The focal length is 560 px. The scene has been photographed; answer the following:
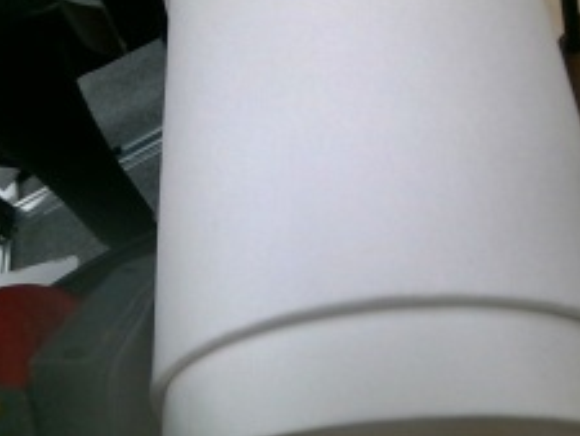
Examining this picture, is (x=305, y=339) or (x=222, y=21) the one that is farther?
(x=222, y=21)

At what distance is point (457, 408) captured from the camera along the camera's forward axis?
4.6cm

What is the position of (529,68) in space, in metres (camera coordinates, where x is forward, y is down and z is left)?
(0.066, -0.018, -0.029)

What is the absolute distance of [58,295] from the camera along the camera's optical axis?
0.380 m

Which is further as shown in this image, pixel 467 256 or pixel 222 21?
pixel 222 21

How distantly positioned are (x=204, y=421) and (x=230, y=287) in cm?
1.3

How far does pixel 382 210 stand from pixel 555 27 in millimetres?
249

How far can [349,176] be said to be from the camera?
55mm

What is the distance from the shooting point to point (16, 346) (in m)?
0.316

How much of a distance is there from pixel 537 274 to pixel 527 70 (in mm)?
27

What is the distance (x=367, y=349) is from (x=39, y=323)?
34.1 centimetres

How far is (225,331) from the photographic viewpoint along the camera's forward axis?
0.178 ft

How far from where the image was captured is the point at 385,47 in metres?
0.061

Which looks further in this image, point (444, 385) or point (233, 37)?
point (233, 37)

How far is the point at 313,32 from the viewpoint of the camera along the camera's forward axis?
0.209ft

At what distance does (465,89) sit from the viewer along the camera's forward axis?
0.196ft

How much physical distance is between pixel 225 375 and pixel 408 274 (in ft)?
0.066

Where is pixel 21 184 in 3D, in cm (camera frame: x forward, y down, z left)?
(164.9, -9.3, 76.2)

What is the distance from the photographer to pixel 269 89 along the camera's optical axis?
6.3 cm

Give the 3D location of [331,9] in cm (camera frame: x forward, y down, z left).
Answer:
(6.4, -2.3, -0.5)
